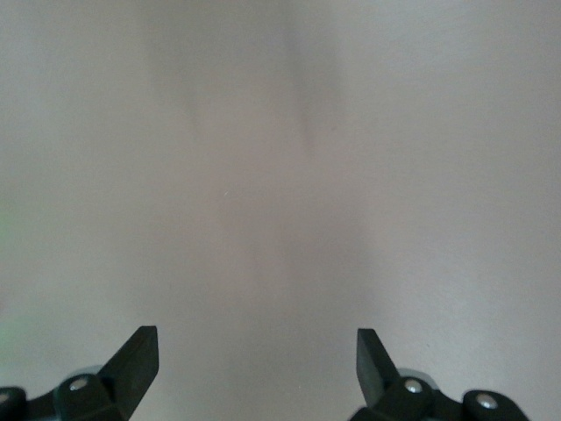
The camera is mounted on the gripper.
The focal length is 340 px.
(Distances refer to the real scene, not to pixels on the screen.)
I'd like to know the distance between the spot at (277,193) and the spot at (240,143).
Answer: ~5.3 centimetres
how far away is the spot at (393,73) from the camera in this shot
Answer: ~25.2 centimetres
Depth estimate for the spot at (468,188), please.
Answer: ~26.1 centimetres
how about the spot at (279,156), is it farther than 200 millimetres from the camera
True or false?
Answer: True
